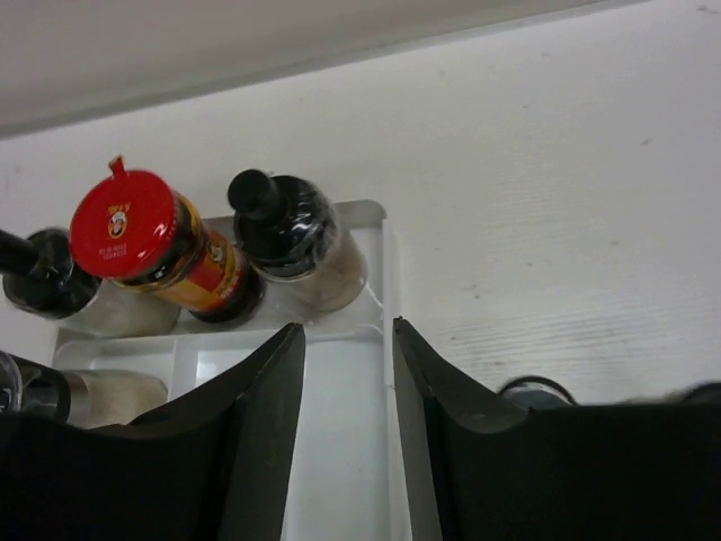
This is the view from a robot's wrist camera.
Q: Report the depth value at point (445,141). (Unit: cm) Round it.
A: 38 cm.
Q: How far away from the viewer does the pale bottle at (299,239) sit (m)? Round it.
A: 0.25 m.
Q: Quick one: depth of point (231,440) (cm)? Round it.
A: 7 cm.
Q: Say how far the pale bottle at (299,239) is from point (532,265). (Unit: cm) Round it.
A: 18 cm.
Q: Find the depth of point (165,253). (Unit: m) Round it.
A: 0.24 m.
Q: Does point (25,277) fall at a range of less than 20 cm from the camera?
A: No.
